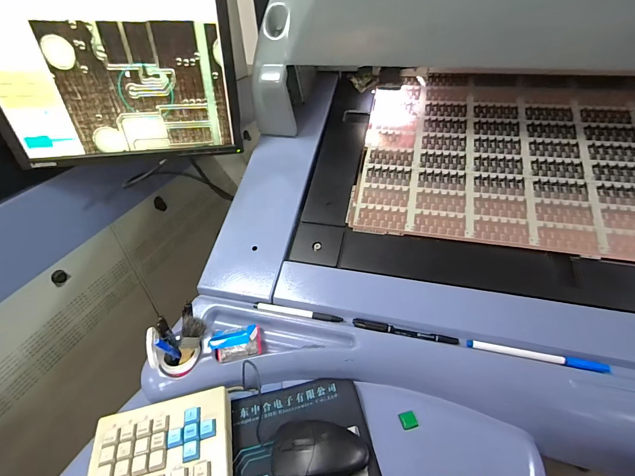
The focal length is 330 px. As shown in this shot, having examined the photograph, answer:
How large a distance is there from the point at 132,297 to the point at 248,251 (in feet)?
1.973

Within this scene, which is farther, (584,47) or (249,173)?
(584,47)

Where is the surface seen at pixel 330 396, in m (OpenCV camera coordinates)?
(0.017, 0.213, 0.445)

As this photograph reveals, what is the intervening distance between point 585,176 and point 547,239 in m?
0.149

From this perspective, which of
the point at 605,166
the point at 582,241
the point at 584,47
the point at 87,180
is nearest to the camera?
the point at 582,241

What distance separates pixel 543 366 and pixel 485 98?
49.5cm

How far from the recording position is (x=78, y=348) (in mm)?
825

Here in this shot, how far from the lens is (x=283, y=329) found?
0.491 m

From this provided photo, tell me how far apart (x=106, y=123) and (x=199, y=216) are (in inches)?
22.88

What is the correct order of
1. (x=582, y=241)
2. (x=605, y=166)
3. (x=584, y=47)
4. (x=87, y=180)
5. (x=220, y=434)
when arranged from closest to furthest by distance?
1. (x=220, y=434)
2. (x=582, y=241)
3. (x=605, y=166)
4. (x=87, y=180)
5. (x=584, y=47)

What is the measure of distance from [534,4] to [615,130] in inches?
18.01

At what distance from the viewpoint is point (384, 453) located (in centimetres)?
43.7

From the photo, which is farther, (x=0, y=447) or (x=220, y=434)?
(x=0, y=447)

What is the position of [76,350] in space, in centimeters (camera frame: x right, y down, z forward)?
(-59.5, 27.7, 82.3)

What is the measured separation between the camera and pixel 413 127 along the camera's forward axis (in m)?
0.635

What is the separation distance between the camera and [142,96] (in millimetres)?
554

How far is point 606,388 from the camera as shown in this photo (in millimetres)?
400

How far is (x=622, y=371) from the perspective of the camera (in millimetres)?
392

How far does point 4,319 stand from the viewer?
2.127 ft

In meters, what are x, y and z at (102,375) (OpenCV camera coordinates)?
(-0.582, 0.373, 0.902)

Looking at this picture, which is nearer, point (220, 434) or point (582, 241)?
point (220, 434)

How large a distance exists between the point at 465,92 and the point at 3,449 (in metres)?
1.200

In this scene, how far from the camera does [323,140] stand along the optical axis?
2.123ft
